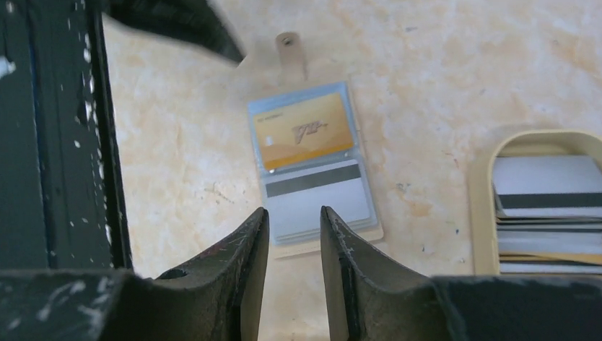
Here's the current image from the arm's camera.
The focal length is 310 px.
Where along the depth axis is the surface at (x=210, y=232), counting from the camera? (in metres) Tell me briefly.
Roughly 0.297 metres from the viewpoint.
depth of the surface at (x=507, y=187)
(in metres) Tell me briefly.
Estimated at 0.242 metres.
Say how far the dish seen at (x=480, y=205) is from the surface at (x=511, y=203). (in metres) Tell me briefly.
Around 0.024 metres, point to point.
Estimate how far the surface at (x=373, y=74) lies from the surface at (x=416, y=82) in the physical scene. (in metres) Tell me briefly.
My estimate is 0.041 metres.
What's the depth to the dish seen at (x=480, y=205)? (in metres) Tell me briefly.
Its depth is about 0.256 metres.
